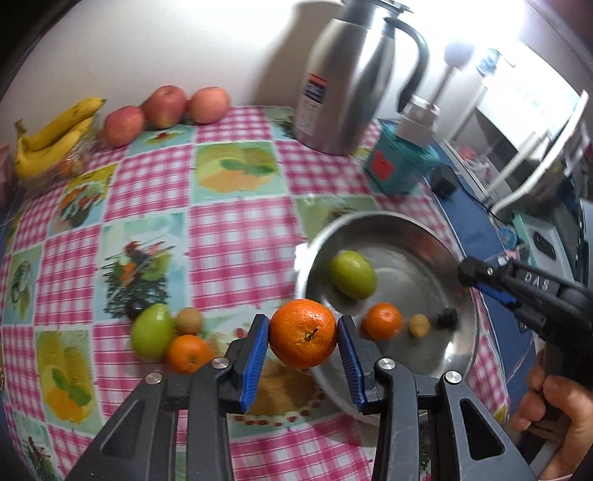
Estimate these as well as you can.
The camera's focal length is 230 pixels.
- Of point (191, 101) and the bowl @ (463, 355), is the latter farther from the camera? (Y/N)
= N.
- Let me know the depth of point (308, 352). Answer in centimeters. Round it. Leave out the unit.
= 10
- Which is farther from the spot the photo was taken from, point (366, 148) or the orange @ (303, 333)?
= point (366, 148)
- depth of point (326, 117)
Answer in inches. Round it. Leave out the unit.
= 11
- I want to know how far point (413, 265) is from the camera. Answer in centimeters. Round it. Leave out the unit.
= 27
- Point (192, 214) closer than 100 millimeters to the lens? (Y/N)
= N.
